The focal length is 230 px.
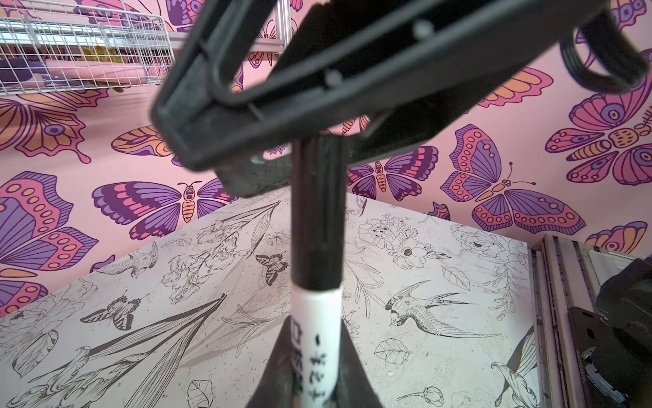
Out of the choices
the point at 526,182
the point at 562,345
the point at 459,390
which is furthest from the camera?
the point at 526,182

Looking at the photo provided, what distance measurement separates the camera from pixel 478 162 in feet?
1.726

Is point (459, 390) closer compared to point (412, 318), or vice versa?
point (459, 390)

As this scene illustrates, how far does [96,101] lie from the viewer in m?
0.434

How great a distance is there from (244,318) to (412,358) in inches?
9.82

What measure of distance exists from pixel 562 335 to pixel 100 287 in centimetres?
76.0

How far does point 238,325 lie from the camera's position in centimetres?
35.4

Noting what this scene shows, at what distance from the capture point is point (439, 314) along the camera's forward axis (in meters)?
0.357

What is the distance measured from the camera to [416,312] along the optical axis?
36.0cm

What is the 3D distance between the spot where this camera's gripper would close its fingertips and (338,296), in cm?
4.8

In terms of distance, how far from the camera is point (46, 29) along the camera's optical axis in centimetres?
34.3

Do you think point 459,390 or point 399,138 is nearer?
point 399,138

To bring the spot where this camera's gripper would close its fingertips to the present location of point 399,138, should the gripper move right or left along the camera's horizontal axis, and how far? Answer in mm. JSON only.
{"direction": "right", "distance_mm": 34}

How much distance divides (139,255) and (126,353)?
233 mm

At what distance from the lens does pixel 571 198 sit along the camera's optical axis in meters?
0.456

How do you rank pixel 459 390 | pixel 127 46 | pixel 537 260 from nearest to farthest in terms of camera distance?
1. pixel 459 390
2. pixel 127 46
3. pixel 537 260

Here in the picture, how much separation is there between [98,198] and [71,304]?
186 millimetres

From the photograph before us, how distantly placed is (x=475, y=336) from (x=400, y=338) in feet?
0.349

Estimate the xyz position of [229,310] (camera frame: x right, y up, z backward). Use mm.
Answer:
(-139, -172, -379)

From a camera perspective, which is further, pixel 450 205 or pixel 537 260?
pixel 450 205

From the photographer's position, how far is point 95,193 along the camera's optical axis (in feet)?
1.511

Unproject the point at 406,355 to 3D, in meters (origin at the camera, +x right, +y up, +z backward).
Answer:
(0.126, -0.196, -0.308)

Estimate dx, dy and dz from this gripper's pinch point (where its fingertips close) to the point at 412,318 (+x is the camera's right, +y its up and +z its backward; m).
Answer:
(0.153, -0.120, -0.258)

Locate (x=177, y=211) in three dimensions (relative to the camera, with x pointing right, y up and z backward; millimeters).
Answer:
(-349, -29, -593)

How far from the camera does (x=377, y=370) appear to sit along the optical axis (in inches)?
11.56

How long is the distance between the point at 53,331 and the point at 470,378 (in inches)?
23.89

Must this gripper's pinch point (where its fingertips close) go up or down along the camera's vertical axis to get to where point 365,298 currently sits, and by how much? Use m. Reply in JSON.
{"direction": "down", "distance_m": 0.106}
